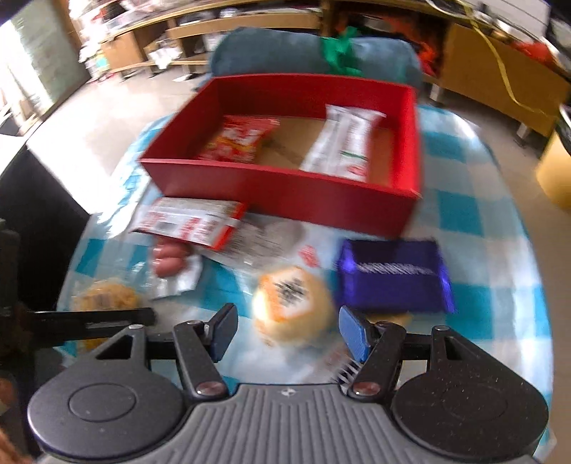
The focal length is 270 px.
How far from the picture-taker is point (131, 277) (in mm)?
259

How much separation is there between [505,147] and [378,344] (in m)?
1.009

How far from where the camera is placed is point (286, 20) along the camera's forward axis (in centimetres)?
61.9

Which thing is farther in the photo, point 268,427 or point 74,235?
point 74,235

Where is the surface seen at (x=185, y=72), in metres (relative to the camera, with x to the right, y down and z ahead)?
(-0.544, -0.923, 1.092)

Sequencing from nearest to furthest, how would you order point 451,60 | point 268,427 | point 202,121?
point 268,427 < point 202,121 < point 451,60

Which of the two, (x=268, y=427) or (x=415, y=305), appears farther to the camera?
(x=415, y=305)

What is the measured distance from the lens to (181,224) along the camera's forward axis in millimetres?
249

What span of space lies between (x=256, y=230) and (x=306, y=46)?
33.5cm

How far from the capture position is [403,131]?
0.271 m

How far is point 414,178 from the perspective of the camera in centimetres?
18.3

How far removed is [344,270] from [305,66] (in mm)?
326

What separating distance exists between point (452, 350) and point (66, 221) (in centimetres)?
56.5

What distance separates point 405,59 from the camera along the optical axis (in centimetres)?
32.5

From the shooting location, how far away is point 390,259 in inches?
8.46

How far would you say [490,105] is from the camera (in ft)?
1.835

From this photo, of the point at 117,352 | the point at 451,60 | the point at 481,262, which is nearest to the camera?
the point at 117,352

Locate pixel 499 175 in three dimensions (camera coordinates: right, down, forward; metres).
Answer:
(0.268, -0.092, 0.249)

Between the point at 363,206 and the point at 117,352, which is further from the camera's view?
the point at 363,206

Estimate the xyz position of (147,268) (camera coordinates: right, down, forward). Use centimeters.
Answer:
(-15.5, 2.3, 26.0)

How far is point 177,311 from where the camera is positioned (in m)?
0.235

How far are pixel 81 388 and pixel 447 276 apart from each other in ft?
0.814

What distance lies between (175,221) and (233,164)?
0.294 feet
